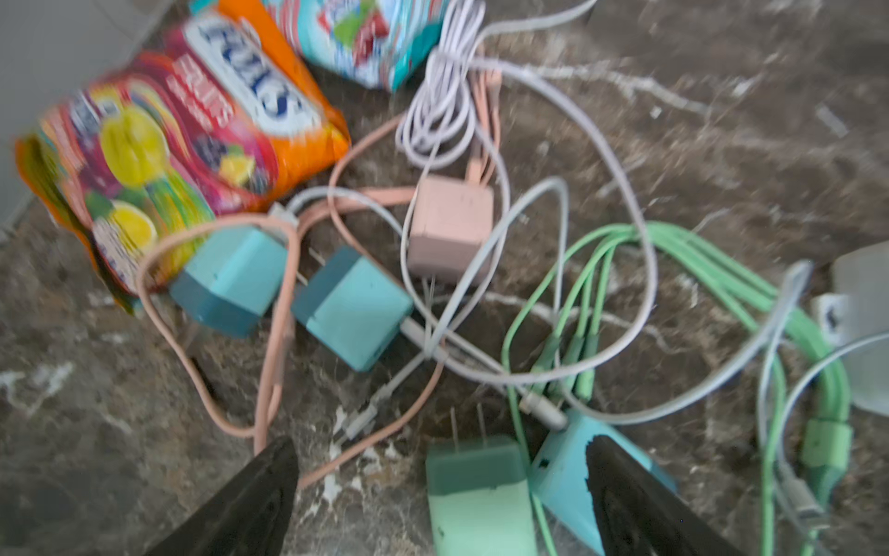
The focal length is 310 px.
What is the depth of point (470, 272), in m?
0.145
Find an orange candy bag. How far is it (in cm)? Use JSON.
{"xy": [196, 134], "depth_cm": 16.5}
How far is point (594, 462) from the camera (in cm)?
9.0
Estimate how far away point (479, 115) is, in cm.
20.1
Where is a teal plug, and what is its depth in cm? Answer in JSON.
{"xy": [226, 286], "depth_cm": 13.6}
